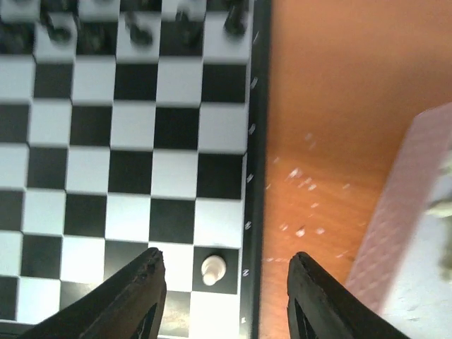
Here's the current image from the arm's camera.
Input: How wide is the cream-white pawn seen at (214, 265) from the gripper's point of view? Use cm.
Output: 1.6 cm
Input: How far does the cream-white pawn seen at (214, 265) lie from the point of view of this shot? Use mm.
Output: 180 mm
